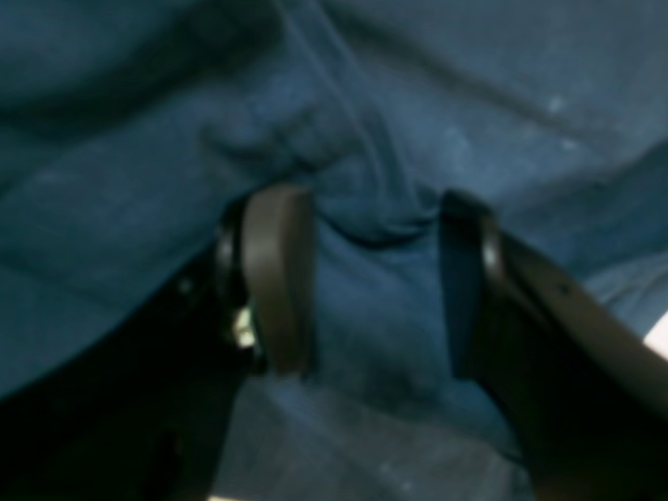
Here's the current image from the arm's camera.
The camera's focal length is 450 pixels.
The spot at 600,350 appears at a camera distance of 2 in.
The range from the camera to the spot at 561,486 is 3 in.
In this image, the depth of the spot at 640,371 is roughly 2 in.
